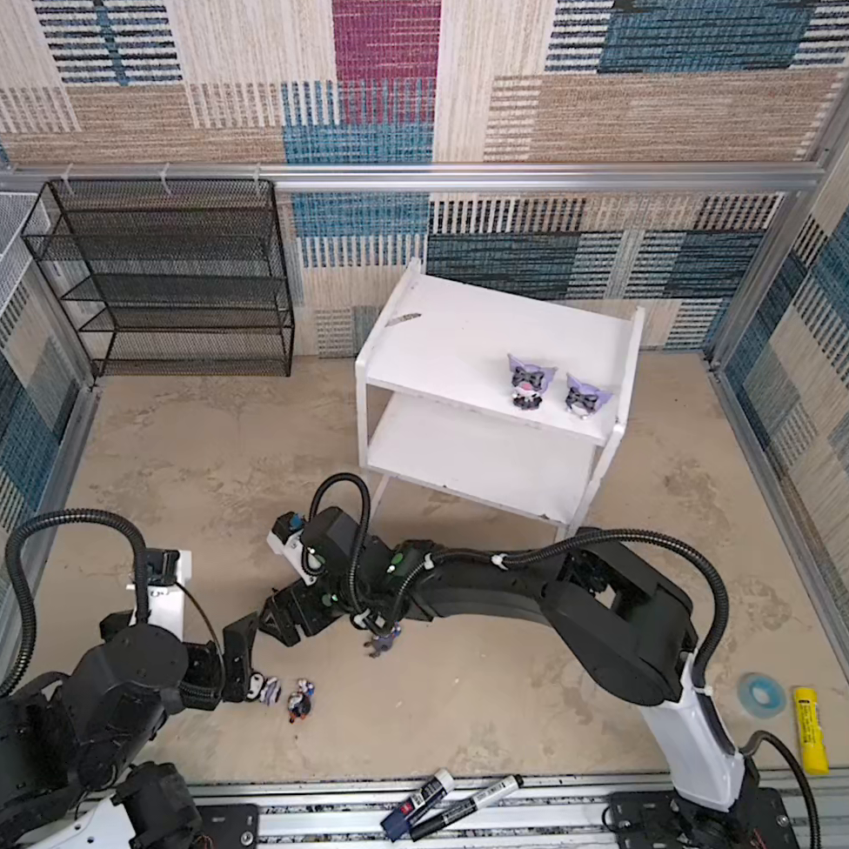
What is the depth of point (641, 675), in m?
0.515
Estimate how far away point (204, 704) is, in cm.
58.2
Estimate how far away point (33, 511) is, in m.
1.088
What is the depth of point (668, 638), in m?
0.538
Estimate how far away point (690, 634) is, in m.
0.564
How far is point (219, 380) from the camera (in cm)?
121.0
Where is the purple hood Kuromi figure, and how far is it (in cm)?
(581, 399), 68.0 cm
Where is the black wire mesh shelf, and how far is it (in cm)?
(160, 288), 114.0 cm
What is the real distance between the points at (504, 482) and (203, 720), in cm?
49.2
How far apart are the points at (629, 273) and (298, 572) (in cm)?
76.8
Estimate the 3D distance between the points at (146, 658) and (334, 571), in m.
0.307
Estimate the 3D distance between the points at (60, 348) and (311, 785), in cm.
84.9
